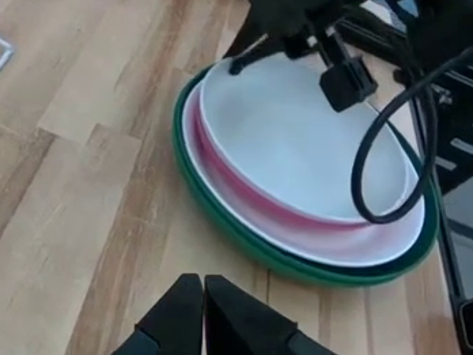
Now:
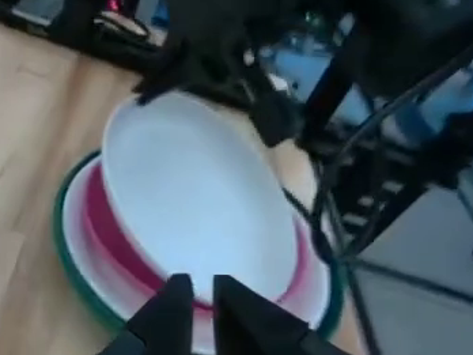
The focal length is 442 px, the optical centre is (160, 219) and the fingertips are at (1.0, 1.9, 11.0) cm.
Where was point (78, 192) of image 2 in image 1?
[189, 115]
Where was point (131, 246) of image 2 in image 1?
[231, 171]
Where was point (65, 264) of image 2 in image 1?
[185, 165]
